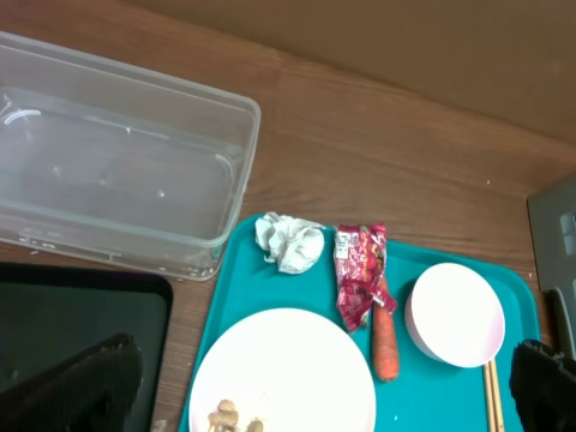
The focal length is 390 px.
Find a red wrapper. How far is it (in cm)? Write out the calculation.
Location: (359, 240)
Endpoints: (355, 226), (368, 312)
Span in pixels = √((368 − 355)² + (312 − 226)²) = 87 px
Physical span ≈ 10.5 cm
Depth = focal length × physical span / span in pixels = 390 × 10.5 / 87 = 47.1 cm
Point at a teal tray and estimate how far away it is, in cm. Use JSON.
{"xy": [444, 407], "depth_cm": 44.4}
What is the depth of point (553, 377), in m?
0.078
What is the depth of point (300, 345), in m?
0.425
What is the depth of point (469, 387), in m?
0.462
